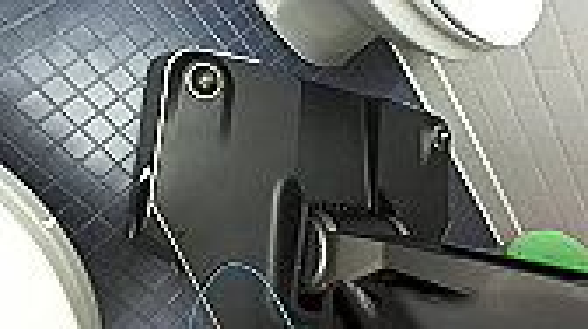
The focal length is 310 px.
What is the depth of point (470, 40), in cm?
50.3
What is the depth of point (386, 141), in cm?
64.5
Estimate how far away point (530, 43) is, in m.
0.77
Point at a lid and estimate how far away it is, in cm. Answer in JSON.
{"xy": [498, 22], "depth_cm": 50.4}
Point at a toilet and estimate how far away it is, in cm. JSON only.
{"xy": [453, 29], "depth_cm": 48.6}
